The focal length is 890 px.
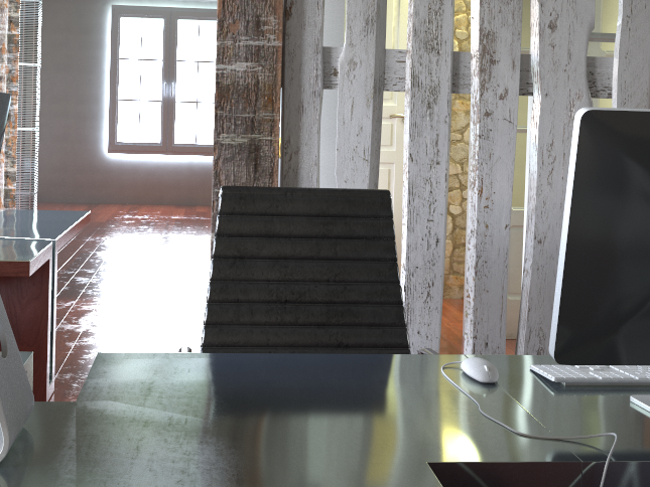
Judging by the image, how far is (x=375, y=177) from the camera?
2510mm

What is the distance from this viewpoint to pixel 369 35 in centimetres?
244

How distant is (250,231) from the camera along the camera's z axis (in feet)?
6.97

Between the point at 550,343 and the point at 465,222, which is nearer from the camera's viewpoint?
the point at 550,343

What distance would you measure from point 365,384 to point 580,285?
0.40 meters

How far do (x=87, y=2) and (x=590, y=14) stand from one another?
33.4 ft

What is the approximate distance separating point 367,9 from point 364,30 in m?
0.06

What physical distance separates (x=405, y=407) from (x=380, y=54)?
4.16ft

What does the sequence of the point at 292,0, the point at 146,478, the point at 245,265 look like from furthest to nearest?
the point at 292,0 → the point at 245,265 → the point at 146,478

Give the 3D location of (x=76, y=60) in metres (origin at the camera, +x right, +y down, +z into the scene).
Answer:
(-3.33, -2.44, 11.63)

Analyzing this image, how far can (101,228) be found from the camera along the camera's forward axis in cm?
928

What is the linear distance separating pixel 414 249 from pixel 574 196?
1157 mm

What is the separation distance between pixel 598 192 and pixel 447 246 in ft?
15.8

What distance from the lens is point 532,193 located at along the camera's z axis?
258 centimetres

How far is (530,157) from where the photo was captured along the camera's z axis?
8.43 ft

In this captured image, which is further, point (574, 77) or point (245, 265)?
point (574, 77)

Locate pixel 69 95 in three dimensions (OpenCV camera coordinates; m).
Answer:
(-3.43, -1.98, 11.68)

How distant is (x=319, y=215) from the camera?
215 centimetres

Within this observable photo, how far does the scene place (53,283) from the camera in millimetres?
3735

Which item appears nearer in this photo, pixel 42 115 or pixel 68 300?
pixel 68 300

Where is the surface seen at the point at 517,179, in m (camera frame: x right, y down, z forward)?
(1.74, -0.58, 8.16)

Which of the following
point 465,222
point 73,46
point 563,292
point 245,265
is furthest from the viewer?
point 73,46

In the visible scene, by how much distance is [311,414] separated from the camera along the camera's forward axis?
4.63ft
